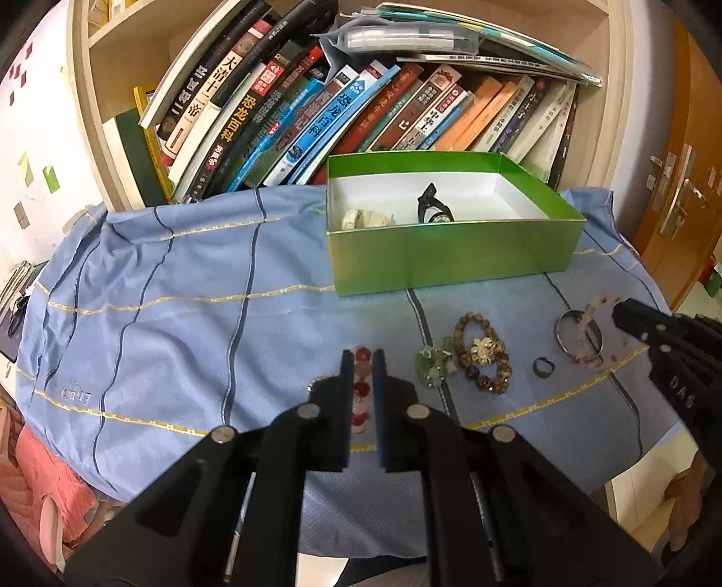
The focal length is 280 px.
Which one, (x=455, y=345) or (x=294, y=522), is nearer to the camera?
(x=294, y=522)

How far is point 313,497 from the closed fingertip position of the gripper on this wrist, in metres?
0.104

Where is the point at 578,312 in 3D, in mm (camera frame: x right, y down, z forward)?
(230, 26, 227)

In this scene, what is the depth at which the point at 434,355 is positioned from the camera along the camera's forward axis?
0.707ft

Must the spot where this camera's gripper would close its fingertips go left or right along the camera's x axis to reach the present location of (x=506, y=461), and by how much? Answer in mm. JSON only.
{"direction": "right", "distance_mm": 34}

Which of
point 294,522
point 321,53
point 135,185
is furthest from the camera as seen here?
point 135,185

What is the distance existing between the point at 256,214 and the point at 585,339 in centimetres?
44.4

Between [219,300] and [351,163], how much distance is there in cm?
25.5

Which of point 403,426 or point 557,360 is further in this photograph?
point 557,360

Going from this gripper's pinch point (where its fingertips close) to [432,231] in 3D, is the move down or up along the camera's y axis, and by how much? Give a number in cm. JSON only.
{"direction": "up", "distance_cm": 8.1}

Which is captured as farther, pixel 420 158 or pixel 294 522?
pixel 420 158

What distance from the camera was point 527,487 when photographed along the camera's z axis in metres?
0.041

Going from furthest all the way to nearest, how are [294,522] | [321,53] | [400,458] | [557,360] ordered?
[321,53], [557,360], [400,458], [294,522]

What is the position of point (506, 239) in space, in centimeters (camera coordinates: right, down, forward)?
(13.7, -4.5, 23.3)

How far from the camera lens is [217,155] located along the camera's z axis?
0.299m

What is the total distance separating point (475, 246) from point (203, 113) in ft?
1.274

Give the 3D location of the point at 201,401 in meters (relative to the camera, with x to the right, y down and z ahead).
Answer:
(-0.129, 0.091, 0.183)

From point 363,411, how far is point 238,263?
9.16 inches

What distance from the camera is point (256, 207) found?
0.371 meters

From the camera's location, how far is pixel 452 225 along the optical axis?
217 mm

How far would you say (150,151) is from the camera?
1.068ft

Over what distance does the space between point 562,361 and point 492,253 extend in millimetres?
124

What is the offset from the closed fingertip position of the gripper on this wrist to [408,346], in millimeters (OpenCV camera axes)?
(39, 14, 93)

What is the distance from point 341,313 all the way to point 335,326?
0.016 m

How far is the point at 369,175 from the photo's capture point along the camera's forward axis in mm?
383

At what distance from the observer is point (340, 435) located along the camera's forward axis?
6.7 centimetres

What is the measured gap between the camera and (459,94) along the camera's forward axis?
0.302 metres
